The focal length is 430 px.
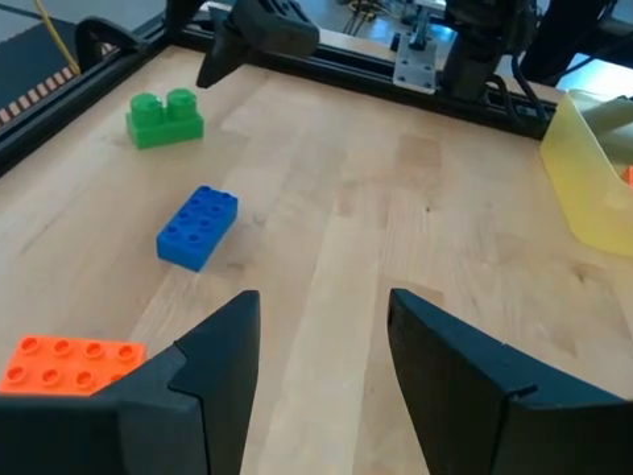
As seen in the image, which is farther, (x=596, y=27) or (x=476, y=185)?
(x=596, y=27)

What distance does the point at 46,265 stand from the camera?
0.262m

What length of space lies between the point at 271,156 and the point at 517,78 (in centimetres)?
34.1

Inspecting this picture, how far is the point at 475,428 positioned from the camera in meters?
0.067

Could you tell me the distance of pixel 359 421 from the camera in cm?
23.6

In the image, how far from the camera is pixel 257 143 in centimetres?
40.5

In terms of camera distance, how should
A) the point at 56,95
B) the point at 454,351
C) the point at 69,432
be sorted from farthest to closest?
the point at 56,95 > the point at 454,351 > the point at 69,432

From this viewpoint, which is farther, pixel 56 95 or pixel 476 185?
pixel 476 185

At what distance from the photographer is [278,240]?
32.1cm

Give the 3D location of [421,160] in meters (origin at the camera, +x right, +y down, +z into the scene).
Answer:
(0.104, -0.077, 0.438)

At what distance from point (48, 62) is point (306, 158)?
87.88 inches

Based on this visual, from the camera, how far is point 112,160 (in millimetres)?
347

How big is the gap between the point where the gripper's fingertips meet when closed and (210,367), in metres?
0.047

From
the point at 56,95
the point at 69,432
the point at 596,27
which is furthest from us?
the point at 596,27

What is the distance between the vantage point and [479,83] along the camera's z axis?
1.652ft

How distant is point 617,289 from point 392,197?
0.630 feet

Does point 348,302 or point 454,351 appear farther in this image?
point 348,302

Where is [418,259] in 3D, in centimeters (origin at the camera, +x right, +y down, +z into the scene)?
(7.8, 1.7, 33.7)

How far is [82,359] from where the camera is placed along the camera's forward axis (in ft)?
0.679

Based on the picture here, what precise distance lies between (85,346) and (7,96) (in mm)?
2087

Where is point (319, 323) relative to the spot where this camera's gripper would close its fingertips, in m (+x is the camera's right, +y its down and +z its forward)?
(0.000, 0.036, 0.166)

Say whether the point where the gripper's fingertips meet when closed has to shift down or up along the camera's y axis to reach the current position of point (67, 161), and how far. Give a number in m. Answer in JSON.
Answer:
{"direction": "up", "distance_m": 0.083}

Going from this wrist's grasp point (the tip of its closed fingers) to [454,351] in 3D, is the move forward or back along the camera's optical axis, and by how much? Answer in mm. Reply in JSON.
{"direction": "back", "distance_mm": 37}

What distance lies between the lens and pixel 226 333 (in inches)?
3.12

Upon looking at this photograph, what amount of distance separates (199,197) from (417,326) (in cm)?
25.1

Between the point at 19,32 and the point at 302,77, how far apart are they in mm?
2472

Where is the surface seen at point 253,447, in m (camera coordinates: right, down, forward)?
(-0.032, 0.107, 0.214)
